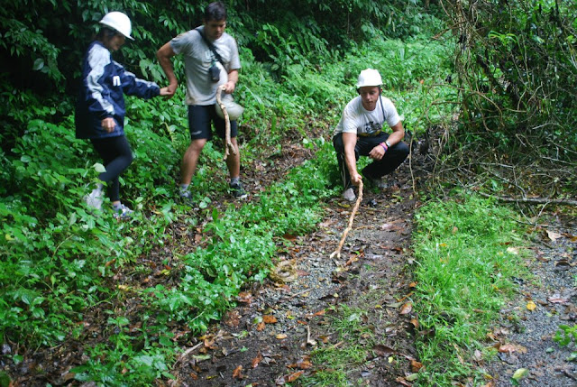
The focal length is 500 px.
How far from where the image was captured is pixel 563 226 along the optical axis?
4738mm

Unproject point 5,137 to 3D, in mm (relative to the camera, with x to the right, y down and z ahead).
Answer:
(-3287, -650, 5824)

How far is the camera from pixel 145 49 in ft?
22.6

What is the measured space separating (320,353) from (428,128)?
394 cm

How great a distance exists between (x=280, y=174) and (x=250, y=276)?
2.44 metres

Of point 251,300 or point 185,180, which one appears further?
point 185,180

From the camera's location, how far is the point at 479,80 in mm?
6035

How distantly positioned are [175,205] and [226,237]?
948mm

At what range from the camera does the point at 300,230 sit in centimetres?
500

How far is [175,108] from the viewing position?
6.77 meters

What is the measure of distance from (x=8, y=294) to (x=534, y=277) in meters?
3.84

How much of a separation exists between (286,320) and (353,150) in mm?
2391

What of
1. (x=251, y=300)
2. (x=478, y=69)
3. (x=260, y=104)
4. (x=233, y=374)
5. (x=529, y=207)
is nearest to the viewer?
(x=233, y=374)

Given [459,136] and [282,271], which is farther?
[459,136]

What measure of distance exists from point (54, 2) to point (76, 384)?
4.24 metres

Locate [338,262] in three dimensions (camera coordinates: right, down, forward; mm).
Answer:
(449, 615, 4492)

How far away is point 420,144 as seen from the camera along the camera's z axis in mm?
6305

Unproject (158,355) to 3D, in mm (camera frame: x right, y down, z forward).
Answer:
(-840, 1046, 3229)

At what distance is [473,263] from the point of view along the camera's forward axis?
157 inches

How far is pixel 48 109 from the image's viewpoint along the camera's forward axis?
5543 mm

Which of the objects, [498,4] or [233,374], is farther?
[498,4]

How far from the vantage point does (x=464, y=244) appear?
4383 millimetres

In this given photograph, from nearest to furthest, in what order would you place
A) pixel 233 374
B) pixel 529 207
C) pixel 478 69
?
1. pixel 233 374
2. pixel 529 207
3. pixel 478 69
